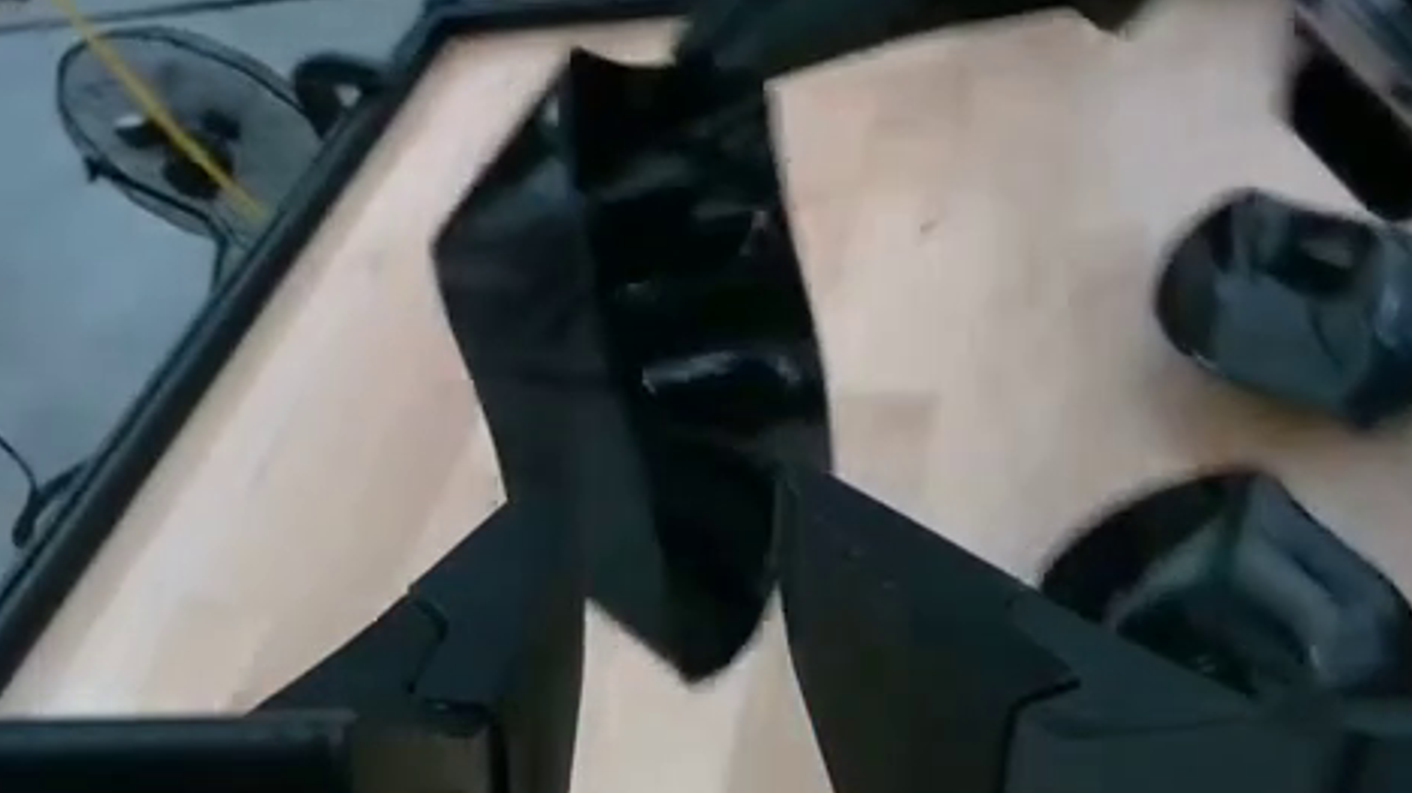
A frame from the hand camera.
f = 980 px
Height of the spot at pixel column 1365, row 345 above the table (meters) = 0.024
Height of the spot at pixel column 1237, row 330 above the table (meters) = 0.023
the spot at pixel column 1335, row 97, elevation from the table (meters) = 0.186
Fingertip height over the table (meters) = 0.219
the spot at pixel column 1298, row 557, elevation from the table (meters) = 0.029
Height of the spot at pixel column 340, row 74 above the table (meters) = 0.022
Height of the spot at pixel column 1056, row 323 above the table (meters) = 0.000
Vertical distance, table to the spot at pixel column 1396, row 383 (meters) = 0.018
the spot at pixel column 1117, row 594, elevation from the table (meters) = 0.028
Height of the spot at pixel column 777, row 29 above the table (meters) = 0.224
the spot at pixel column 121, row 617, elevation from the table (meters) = 0.000
